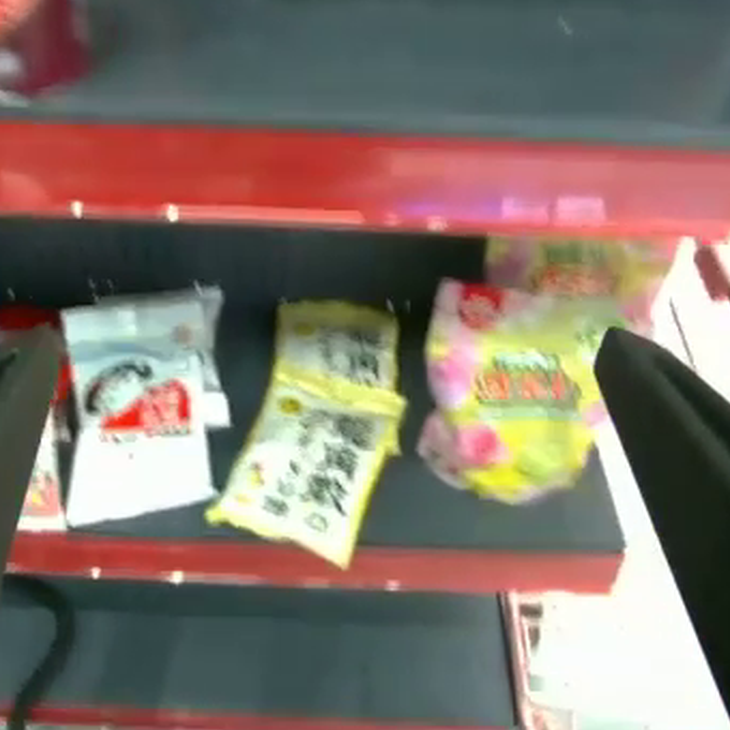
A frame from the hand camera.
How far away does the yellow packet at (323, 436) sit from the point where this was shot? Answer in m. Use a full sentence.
Along the camera's viewing axis, the yellow packet at (323, 436) is 0.683 m out.
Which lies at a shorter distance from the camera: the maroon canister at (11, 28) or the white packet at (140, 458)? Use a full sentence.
Measured from the camera, the closer of the maroon canister at (11, 28) and the white packet at (140, 458) is the maroon canister.
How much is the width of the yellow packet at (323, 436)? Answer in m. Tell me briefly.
The yellow packet at (323, 436) is roughly 0.123 m across.
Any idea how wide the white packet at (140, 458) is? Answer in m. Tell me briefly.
The width of the white packet at (140, 458) is 0.117 m.
